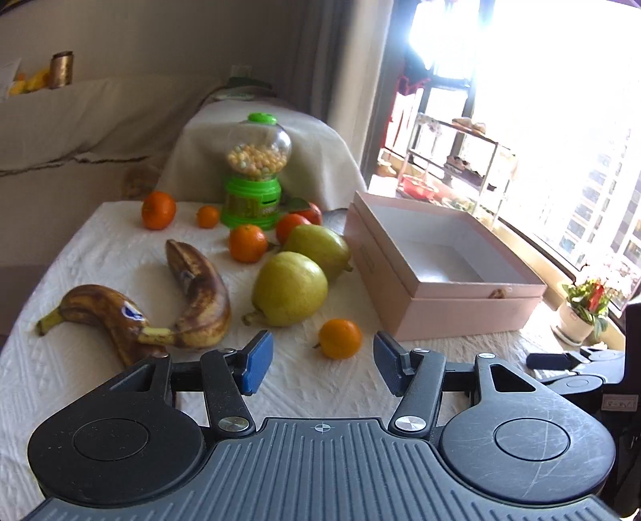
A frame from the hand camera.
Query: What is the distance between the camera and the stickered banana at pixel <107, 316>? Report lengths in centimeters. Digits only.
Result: 17.6
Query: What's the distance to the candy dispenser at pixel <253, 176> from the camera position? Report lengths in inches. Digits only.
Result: 14.1
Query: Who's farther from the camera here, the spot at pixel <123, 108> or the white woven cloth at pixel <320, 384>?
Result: spot at pixel <123, 108>
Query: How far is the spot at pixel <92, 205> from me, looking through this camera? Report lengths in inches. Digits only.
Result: 19.1
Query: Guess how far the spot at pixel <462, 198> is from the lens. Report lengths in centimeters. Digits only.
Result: 211.1
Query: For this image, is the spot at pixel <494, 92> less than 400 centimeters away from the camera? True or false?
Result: true
